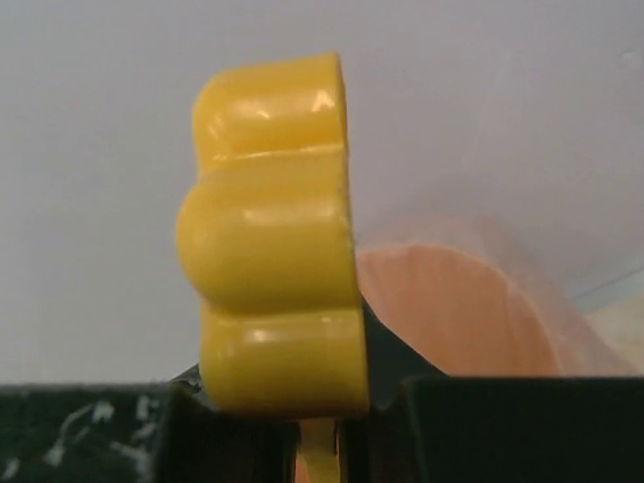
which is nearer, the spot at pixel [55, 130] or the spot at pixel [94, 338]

Looks like the spot at pixel [55, 130].

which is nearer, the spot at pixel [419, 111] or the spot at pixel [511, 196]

Looks like the spot at pixel [419, 111].

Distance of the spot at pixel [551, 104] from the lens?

Depth: 357 mm.

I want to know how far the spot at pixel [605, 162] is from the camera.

Close to 395 mm.

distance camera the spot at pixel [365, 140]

Maybe 374 mm.

